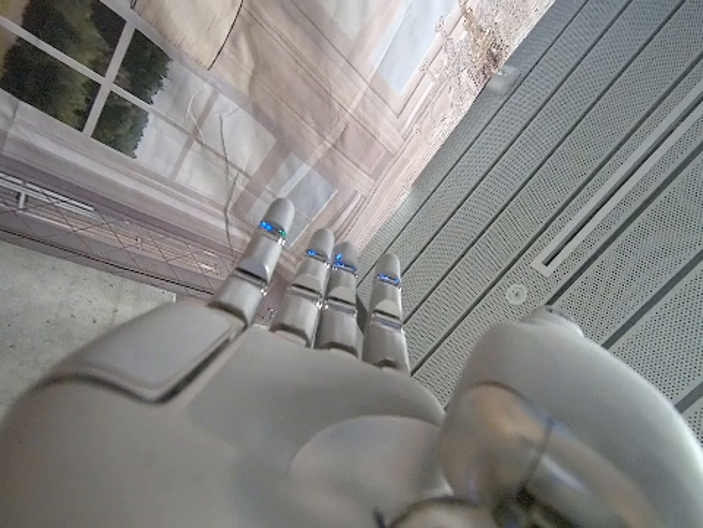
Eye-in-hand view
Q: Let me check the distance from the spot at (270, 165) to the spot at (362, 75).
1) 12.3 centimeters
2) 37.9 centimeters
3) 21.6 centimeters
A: 3
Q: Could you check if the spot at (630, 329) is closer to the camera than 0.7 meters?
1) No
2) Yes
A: 1
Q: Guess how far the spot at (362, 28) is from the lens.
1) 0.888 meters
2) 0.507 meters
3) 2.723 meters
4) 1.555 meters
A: 2
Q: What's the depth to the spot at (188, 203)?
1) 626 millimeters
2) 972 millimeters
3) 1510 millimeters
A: 1
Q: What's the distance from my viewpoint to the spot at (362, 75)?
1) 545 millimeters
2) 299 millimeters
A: 1
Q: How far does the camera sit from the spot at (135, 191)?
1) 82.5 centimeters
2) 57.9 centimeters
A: 2
